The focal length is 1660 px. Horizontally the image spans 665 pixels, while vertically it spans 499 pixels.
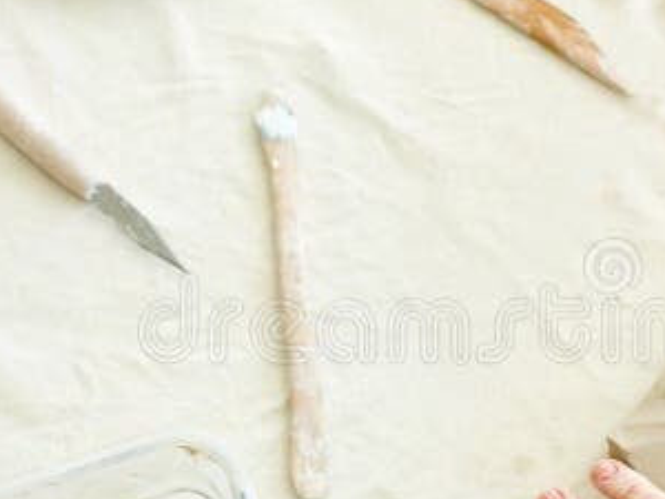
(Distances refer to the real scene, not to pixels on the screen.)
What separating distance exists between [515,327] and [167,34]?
0.98ft

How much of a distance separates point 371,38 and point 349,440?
0.28 meters

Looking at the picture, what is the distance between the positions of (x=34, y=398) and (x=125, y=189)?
0.15 m

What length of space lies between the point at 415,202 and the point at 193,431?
0.20m

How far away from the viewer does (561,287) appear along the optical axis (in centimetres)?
104

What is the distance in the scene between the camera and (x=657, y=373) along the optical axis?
1.01 m

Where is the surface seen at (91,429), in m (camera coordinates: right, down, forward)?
(-0.14, 0.11, 1.00)

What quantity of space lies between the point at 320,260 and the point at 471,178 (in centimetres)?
11

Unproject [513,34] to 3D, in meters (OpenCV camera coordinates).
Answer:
(0.12, -0.14, 1.10)

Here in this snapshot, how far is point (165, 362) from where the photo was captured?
1.01m

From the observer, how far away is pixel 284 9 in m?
1.11

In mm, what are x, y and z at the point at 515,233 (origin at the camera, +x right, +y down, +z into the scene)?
(116, -10, 1048)

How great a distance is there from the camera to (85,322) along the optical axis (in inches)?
40.2

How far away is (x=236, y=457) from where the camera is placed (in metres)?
0.98

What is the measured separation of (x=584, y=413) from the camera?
1005mm

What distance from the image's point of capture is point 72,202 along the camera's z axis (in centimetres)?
105

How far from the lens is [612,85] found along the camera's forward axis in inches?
42.7
